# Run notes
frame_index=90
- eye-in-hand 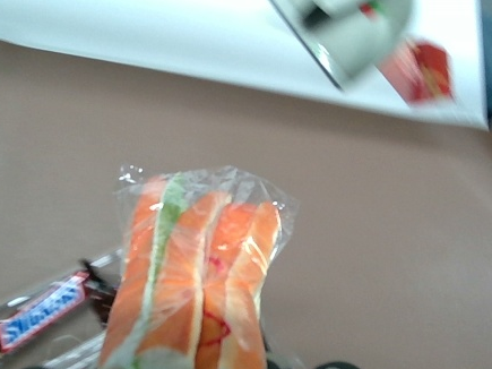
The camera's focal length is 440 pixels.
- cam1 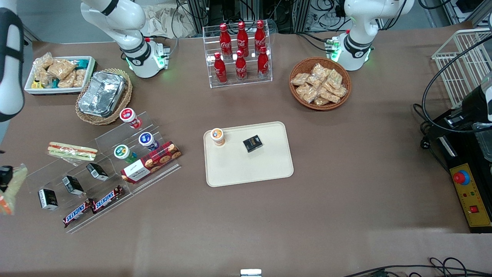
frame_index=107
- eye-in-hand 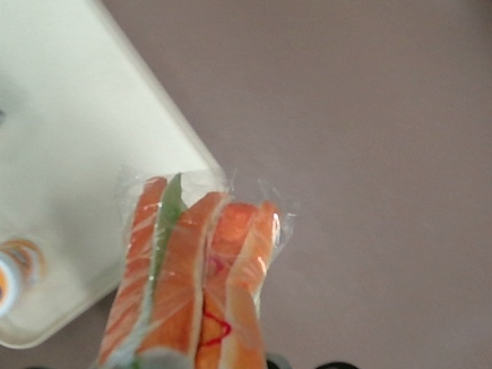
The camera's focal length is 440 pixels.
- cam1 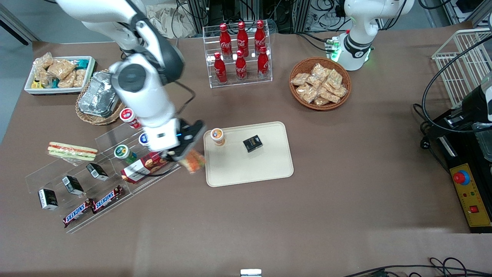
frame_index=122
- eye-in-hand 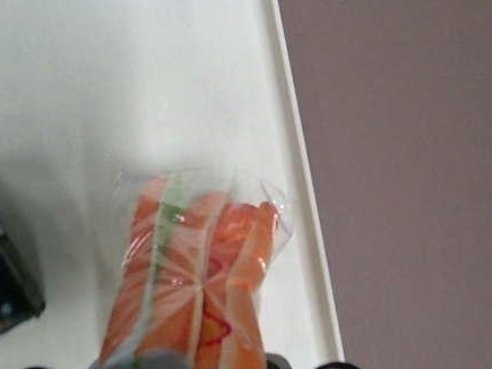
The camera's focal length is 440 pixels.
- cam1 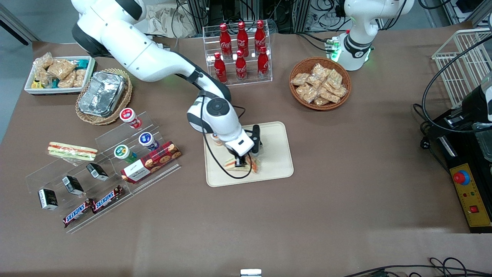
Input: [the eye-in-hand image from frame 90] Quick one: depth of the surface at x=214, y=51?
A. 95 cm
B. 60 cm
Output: B
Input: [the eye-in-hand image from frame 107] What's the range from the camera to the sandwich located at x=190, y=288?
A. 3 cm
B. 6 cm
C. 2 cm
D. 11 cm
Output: D
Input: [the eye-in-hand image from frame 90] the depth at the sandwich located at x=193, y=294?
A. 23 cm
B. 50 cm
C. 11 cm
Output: C
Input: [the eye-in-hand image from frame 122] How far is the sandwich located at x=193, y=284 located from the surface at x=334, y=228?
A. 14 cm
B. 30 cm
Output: A
